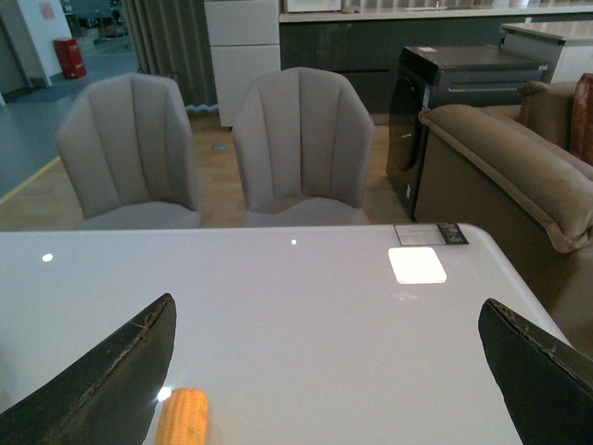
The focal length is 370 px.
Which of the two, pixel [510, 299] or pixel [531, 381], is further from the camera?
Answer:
That would be pixel [510, 299].
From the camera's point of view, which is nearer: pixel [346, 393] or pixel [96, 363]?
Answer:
Pixel [96, 363] sits closer.
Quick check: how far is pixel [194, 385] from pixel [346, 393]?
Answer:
Just about 0.193 m.
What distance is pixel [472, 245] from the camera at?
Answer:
About 0.724 m from the camera.
